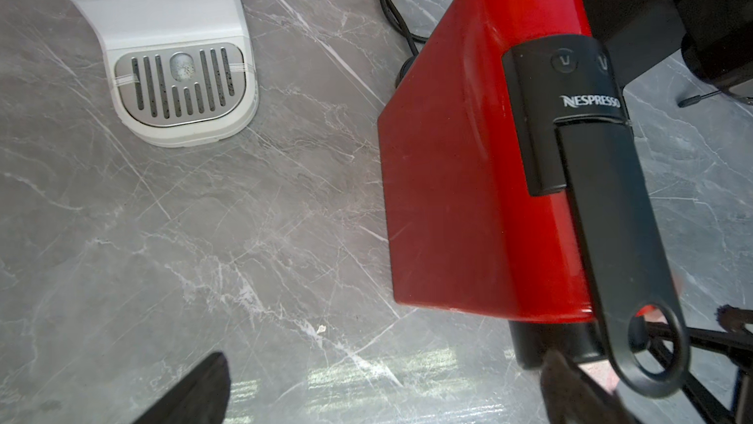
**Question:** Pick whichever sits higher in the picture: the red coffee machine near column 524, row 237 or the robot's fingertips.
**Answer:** The red coffee machine near column 524, row 237 is higher in the picture.

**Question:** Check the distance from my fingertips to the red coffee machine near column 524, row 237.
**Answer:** 8.7cm away.

